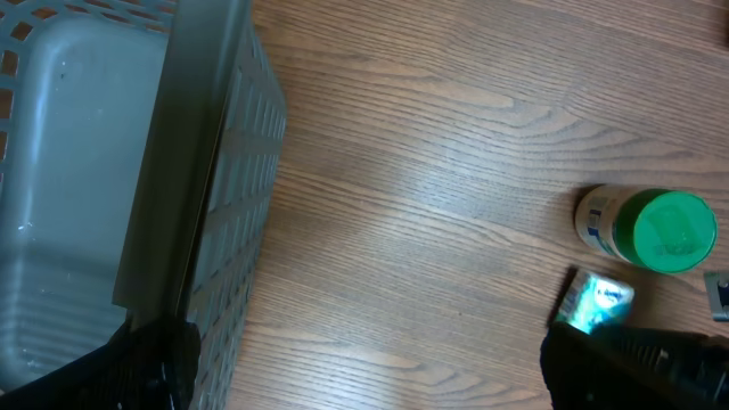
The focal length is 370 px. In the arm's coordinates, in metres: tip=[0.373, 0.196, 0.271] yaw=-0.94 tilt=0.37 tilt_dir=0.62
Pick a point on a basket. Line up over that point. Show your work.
Basket: at (68, 171)
Where the gripper would land: (363, 215)
Error right in the picture ~ -0.288 m
Error up in the picture ~ 0.040 m
Picture right, in the arm's axes = (cos(yaw), sin(yaw)) = (cos(-0.94), sin(-0.94)) = (0.590, -0.808)
Picture up, in the arm's axes = (-sin(yaw), cos(yaw)) = (0.808, 0.590)
Move = error right * picture right + error up * picture up = -0.288 * (0.590, -0.808) + 0.040 * (0.808, 0.590) = (-0.138, 0.256) m
New position = tip + move = (0.373, 0.196) + (-0.138, 0.256) = (0.235, 0.452) m
Distance to move = sqrt((-0.138)**2 + 0.256**2) = 0.291 m
Lined up already (within 0.02 m)? 0.291 >= 0.02, so no
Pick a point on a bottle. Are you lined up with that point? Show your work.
Bottle: at (658, 228)
Where the gripper would land: (363, 215)
Error right in the picture ~ 0.231 m
Error up in the picture ~ 0.002 m
Picture right, in the arm's axes = (cos(yaw), sin(yaw)) = (cos(-0.94), sin(-0.94)) = (0.590, -0.808)
Picture up, in the arm's axes = (-sin(yaw), cos(yaw)) = (0.808, 0.590)
Move = error right * picture right + error up * picture up = 0.231 * (0.590, -0.808) + 0.002 * (0.808, 0.590) = (0.138, -0.185) m
New position = tip + move = (0.373, 0.196) + (0.138, -0.185) = (0.511, 0.011) m
Distance to move = sqrt(0.138**2 + (-0.185)**2) = 0.231 m
Lined up (within 0.02 m)? 0.231 >= 0.02, so no
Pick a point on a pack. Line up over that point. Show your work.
Pack: at (594, 302)
Where the gripper would land: (363, 215)
Error right in the picture ~ 0.230 m
Error up in the picture ~ -0.081 m
Picture right, in the arm's axes = (cos(yaw), sin(yaw)) = (cos(-0.94), sin(-0.94)) = (0.590, -0.808)
Picture up, in the arm's axes = (-sin(yaw), cos(yaw)) = (0.808, 0.590)
Move = error right * picture right + error up * picture up = 0.230 * (0.590, -0.808) + (-0.081) * (0.808, 0.590) = (0.070, -0.234) m
New position = tip + move = (0.373, 0.196) + (0.070, -0.234) = (0.443, -0.038) m
Distance to move = sqrt(0.070**2 + (-0.234)**2) = 0.244 m
Lined up already (within 0.02 m)? 0.244 >= 0.02, so no
